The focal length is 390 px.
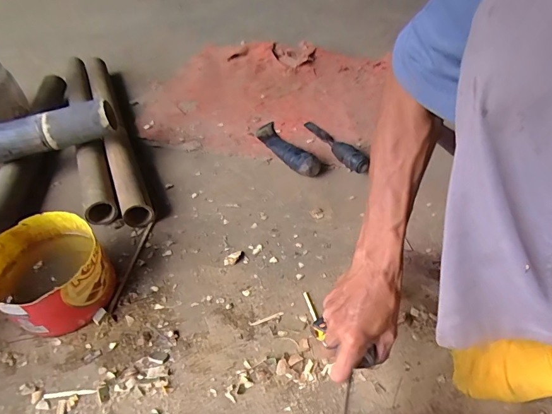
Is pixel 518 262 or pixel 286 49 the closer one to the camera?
pixel 518 262

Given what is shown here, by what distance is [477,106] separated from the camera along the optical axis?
20.5cm

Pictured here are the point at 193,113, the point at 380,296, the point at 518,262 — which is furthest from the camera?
the point at 193,113

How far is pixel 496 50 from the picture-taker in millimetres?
186

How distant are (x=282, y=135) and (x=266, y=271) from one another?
32.7 cm

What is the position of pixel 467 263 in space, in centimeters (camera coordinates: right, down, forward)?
(14.7, 4.3, 29.4)

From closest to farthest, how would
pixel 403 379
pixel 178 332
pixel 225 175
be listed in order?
pixel 403 379 → pixel 178 332 → pixel 225 175

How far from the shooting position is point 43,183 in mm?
780

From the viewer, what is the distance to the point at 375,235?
40.1 centimetres

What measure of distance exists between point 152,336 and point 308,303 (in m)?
0.224

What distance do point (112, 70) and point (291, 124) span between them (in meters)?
0.605

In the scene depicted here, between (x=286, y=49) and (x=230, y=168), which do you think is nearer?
(x=230, y=168)

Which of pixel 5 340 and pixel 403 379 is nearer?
pixel 403 379

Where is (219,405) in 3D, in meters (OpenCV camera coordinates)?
(-0.068, 0.242, 0.471)

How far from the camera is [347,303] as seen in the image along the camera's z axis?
0.396m

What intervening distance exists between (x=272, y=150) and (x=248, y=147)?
5.2 cm

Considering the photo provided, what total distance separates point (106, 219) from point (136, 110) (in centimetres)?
36.2

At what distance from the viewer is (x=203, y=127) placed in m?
0.849

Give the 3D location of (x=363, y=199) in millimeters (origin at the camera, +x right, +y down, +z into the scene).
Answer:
(156, -13, 686)

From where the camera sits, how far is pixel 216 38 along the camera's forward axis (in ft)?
3.914

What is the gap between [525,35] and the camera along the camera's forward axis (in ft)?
0.570

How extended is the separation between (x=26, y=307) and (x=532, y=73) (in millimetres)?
562

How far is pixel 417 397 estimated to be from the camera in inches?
18.18
